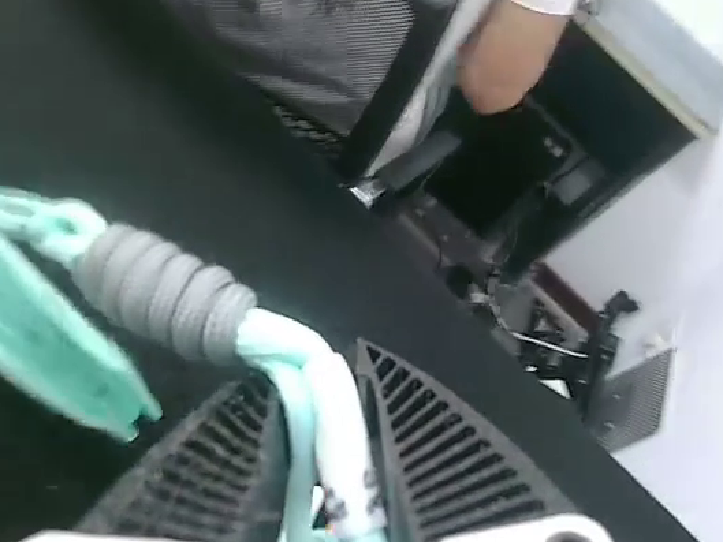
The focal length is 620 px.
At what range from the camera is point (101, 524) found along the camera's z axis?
0.08m

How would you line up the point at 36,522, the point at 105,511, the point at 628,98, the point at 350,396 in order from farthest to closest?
1. the point at 628,98
2. the point at 36,522
3. the point at 350,396
4. the point at 105,511

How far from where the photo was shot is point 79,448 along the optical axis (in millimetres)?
333

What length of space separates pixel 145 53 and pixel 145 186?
0.487 ft

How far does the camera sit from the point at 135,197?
0.44 meters

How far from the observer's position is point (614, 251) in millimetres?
1717

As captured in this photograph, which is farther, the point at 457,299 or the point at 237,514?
the point at 457,299

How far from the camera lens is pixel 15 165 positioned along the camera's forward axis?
410 millimetres

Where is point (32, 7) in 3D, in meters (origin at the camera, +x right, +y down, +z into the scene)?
(-0.261, -0.209, 0.497)

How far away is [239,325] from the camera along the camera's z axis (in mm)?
118

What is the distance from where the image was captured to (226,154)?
50.8 cm

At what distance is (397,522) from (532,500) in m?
0.02

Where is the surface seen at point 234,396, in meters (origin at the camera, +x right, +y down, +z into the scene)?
(-0.022, 0.022, 0.110)

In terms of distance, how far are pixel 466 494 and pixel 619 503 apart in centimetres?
47.6

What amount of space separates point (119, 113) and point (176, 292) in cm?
40.5

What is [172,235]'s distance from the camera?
43.8cm

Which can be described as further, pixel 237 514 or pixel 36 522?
pixel 36 522

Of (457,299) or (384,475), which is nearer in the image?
(384,475)

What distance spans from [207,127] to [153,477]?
0.46 m

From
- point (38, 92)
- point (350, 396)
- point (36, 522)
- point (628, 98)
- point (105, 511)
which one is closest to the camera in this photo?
point (105, 511)

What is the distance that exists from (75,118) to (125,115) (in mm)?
36

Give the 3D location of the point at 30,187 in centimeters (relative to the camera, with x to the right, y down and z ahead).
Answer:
(-21.2, -5.4, 40.6)

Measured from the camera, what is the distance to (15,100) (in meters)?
0.44
